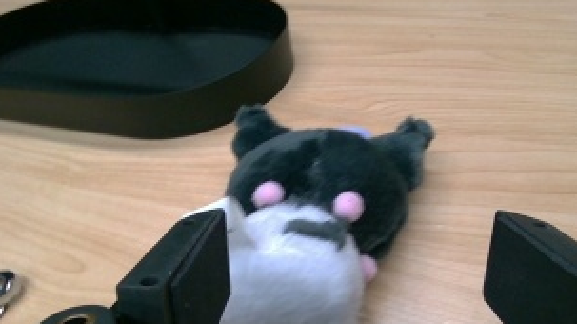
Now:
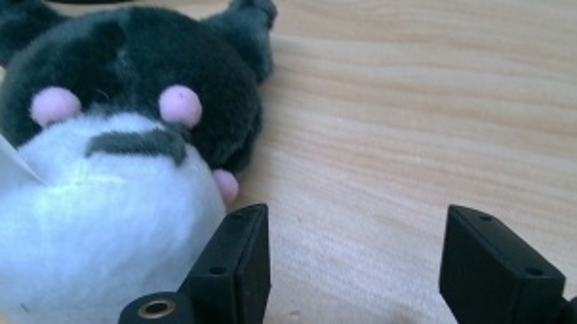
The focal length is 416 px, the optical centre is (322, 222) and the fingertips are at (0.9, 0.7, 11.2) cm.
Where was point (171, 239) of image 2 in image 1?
[325, 301]
